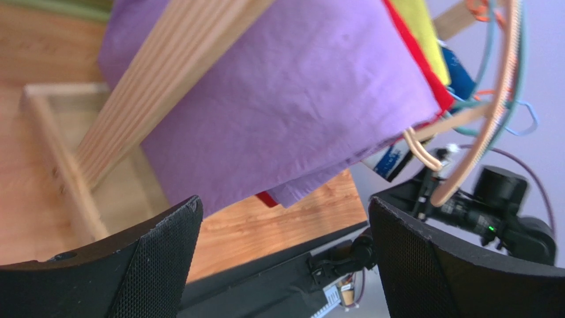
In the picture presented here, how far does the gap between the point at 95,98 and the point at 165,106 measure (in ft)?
0.828

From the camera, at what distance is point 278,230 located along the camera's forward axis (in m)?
0.616

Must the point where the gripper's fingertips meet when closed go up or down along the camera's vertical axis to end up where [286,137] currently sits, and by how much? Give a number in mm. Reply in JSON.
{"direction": "up", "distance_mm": 40}

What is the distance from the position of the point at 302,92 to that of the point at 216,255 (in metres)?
0.361

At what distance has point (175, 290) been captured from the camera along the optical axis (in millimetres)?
113

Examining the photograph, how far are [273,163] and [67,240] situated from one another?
29.3cm

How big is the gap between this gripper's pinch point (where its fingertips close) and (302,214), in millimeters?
555

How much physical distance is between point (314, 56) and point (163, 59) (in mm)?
114

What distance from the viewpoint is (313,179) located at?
28.7 centimetres

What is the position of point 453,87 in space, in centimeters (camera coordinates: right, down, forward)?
(30.5, -13.7, 51.9)

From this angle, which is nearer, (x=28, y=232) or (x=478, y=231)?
(x=28, y=232)

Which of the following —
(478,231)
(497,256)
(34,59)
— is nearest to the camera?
(497,256)

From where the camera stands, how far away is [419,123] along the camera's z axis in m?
0.227

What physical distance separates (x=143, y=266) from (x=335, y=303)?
64.5 cm

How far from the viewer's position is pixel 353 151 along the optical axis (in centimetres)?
22.2

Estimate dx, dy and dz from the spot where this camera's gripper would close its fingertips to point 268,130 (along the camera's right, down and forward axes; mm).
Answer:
(-15, -47, 103)

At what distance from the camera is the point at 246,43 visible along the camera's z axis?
0.239 meters

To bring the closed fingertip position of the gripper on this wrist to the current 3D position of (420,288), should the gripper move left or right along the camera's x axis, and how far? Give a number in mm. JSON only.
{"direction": "right", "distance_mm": 43}

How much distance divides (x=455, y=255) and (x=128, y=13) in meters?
0.411

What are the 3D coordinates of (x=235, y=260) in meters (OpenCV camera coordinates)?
(-0.092, 0.176, 0.511)

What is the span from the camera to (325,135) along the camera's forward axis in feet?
0.746

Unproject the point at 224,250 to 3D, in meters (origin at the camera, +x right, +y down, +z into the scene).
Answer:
(-0.109, 0.155, 0.503)

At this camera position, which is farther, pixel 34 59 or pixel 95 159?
pixel 34 59

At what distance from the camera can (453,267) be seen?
73mm

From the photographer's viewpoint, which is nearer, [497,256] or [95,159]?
[497,256]

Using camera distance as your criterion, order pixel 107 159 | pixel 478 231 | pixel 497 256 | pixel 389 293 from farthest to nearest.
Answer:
1. pixel 478 231
2. pixel 107 159
3. pixel 389 293
4. pixel 497 256

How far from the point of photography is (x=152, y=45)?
217mm
